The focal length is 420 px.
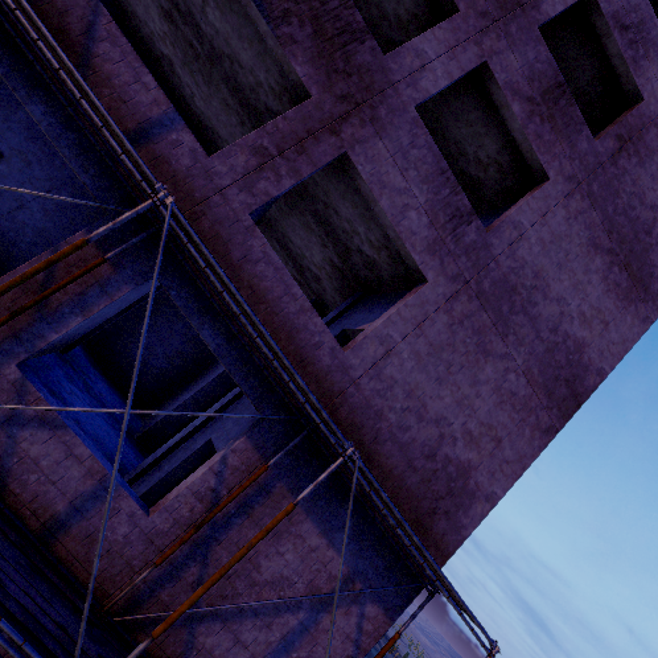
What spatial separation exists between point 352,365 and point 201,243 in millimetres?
3696

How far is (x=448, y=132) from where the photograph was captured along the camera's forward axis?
1123 centimetres

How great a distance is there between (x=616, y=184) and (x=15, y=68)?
12149mm

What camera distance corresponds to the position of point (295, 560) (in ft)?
24.1

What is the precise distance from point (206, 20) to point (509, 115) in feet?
23.5

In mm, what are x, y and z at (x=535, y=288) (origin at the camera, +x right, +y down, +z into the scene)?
(4476, -894, 9207)

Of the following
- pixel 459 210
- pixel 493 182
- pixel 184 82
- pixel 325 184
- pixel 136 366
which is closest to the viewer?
pixel 136 366

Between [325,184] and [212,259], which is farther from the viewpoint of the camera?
[325,184]

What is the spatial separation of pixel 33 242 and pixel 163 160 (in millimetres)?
8811

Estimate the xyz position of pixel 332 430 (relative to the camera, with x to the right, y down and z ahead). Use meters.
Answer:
(0.05, 1.46, 6.25)

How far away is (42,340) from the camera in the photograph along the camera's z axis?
232 inches

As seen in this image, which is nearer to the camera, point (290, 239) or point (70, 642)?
point (70, 642)

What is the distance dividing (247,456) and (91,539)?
243 cm

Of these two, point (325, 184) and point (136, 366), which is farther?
point (325, 184)

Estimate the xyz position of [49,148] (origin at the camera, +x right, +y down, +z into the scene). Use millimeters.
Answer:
(-8611, -5574, 12582)

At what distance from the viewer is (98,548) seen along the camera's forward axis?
182 inches

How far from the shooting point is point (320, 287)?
1466 cm

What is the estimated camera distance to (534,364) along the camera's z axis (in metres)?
9.22

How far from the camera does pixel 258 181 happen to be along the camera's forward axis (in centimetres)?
696

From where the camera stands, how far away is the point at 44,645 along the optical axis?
4.76m

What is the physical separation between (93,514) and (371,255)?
7.55 m

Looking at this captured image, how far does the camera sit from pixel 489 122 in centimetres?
1009

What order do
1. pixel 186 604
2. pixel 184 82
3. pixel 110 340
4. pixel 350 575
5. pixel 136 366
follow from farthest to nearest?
pixel 110 340, pixel 184 82, pixel 350 575, pixel 186 604, pixel 136 366
